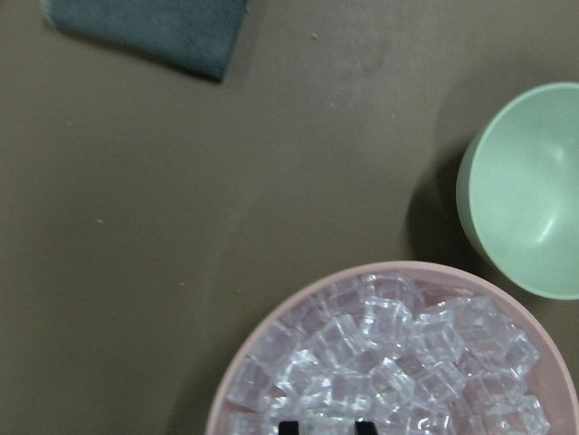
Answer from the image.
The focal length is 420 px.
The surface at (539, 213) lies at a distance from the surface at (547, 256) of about 34 mm.
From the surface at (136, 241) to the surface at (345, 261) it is 148 mm.
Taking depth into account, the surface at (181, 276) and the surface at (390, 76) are 209 mm apart.
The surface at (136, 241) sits 289 mm from the camera.
